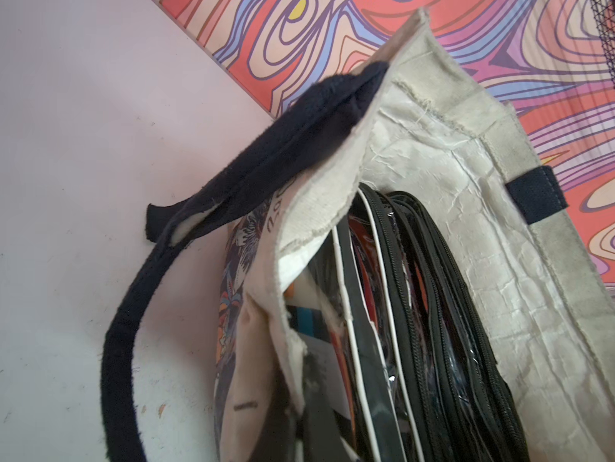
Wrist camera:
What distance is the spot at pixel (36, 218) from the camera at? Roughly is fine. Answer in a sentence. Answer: Seen from the camera, the spot at pixel (36, 218) lies at a depth of 7 in.
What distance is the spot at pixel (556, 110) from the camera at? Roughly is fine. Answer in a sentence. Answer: Seen from the camera, the spot at pixel (556, 110) lies at a depth of 17 in.
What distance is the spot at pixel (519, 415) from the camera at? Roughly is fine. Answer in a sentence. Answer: Seen from the camera, the spot at pixel (519, 415) lies at a depth of 8 in.
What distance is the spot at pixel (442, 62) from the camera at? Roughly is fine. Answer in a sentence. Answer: Seen from the camera, the spot at pixel (442, 62) lies at a depth of 6 in.
